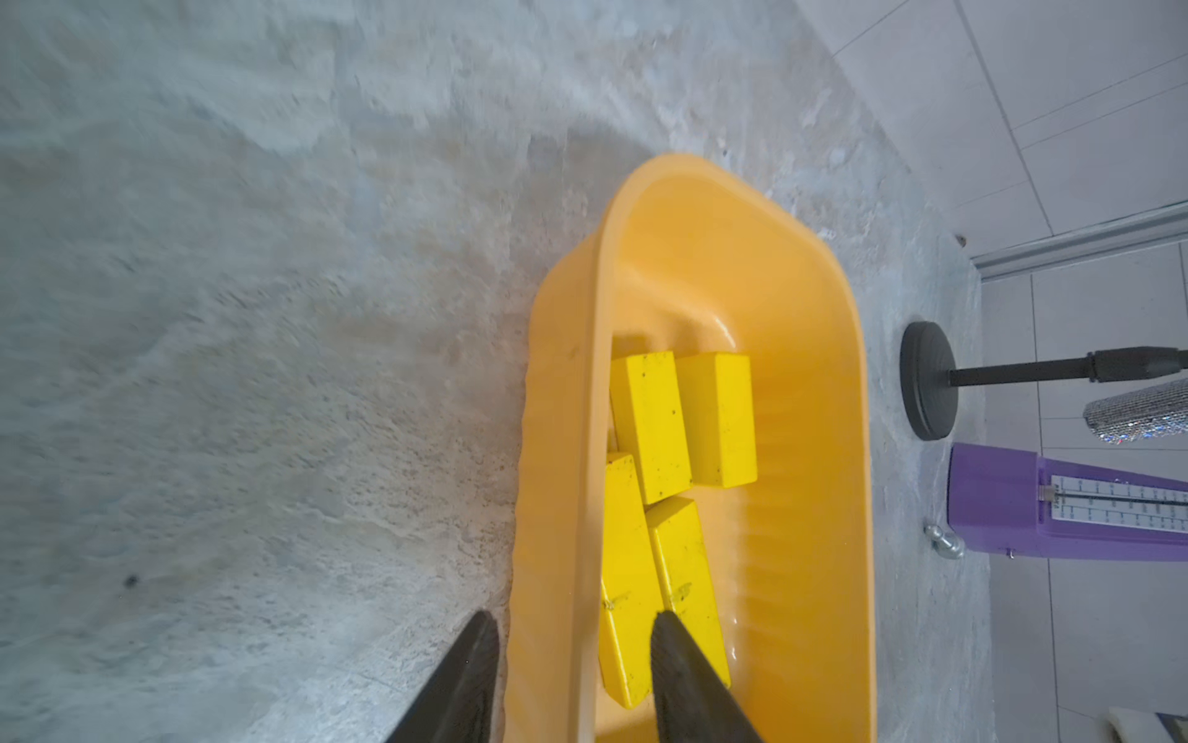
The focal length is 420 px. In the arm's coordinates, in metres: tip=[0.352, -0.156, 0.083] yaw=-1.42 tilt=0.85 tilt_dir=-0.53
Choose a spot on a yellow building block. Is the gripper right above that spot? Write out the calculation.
Yellow building block: at (633, 605)
Spot straight below the gripper: (556, 612)
Error right in the picture ~ 0.058 m
Error up in the picture ~ -0.019 m
Picture right, in the arm's axes = (cos(yaw), sin(yaw)) = (cos(-1.42), sin(-1.42)) = (0.150, -0.989)
Picture up, in the arm's axes = (-sin(yaw), cos(yaw)) = (0.989, 0.150)
Move = error right * picture right + error up * picture up = 0.058 * (0.150, -0.989) + (-0.019) * (0.989, 0.150) = (-0.010, -0.060) m
New position = tip + move = (0.352, -0.156) + (-0.010, -0.060) = (0.342, -0.216) m
Distance to move = sqrt((-0.010)**2 + (-0.060)**2) = 0.061 m
Lined up (within 0.02 m)? 0.061 >= 0.02, so no
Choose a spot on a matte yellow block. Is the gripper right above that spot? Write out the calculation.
Matte yellow block: at (711, 375)
Spot straight below the gripper: (556, 612)
Error right in the picture ~ 0.096 m
Error up in the picture ~ 0.068 m
Picture right, in the arm's axes = (cos(yaw), sin(yaw)) = (cos(-1.42), sin(-1.42)) = (0.150, -0.989)
Picture up, in the arm's axes = (-sin(yaw), cos(yaw)) = (0.989, 0.150)
Move = error right * picture right + error up * picture up = 0.096 * (0.150, -0.989) + 0.068 * (0.989, 0.150) = (0.082, -0.085) m
New position = tip + move = (0.352, -0.156) + (0.082, -0.085) = (0.434, -0.241) m
Distance to move = sqrt(0.082**2 + (-0.085)**2) = 0.118 m
Lined up (within 0.02 m)? 0.118 >= 0.02, so no
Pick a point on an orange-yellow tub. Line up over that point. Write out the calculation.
Orange-yellow tub: at (699, 269)
Spot straight below the gripper: (556, 612)
Error right in the picture ~ 0.096 m
Error up in the picture ~ 0.116 m
Picture right, in the arm's axes = (cos(yaw), sin(yaw)) = (cos(-1.42), sin(-1.42)) = (0.150, -0.989)
Picture up, in the arm's axes = (-sin(yaw), cos(yaw)) = (0.989, 0.150)
Move = error right * picture right + error up * picture up = 0.096 * (0.150, -0.989) + 0.116 * (0.989, 0.150) = (0.129, -0.078) m
New position = tip + move = (0.352, -0.156) + (0.129, -0.078) = (0.481, -0.234) m
Distance to move = sqrt(0.129**2 + (-0.078)**2) = 0.151 m
Lined up already (within 0.02 m)? 0.151 >= 0.02, so no
